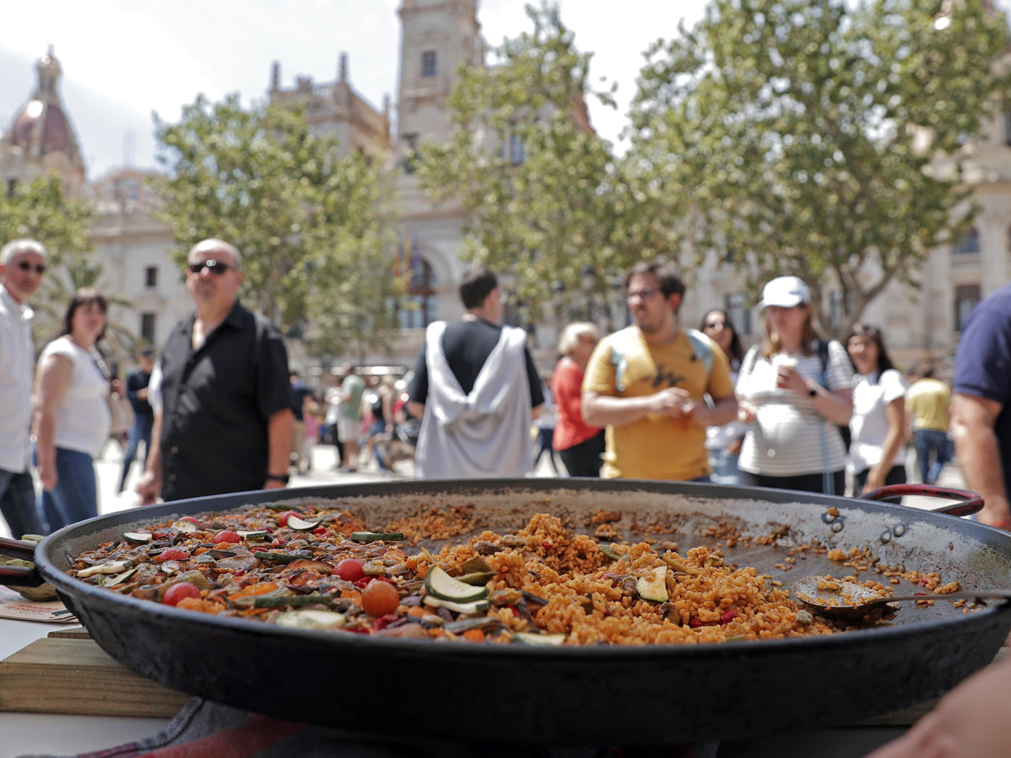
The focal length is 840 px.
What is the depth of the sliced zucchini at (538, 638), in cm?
109.6
